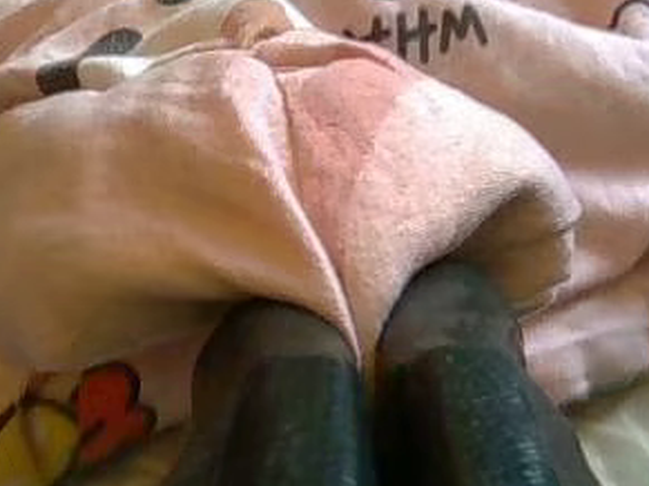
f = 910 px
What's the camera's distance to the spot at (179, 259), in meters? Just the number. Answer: 0.086
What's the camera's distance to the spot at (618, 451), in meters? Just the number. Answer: 0.349
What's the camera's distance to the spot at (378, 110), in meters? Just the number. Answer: 0.098
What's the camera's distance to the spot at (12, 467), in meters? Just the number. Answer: 0.274
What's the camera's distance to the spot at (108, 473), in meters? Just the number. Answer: 0.312
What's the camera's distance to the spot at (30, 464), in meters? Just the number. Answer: 0.278
